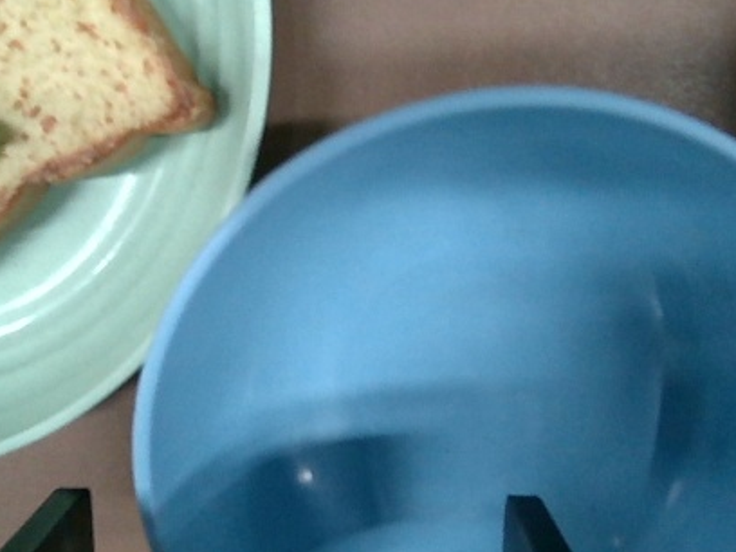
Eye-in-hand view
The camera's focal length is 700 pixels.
camera depth of the spot at [670, 466] (centimeters) ... 16.9
the spot at [614, 437] depth beyond the spot at [262, 24] (centimeters) ... 4.1
the spot at [67, 471] → the blue bowl at [518, 280] length (centimeters) ... 12.8
camera range to the blue bowl at [518, 280] (centimeters) ... 17.0
line length the spot at [670, 466] to the spot at [480, 493] (centimeters) ... 4.6
the spot at [40, 527] camera depth (centimeters) ... 12.9
farther of the spot at [534, 534] and the spot at [67, 471] ... spot at [67, 471]
the spot at [480, 493] distance to camera (centimeters) ... 18.0
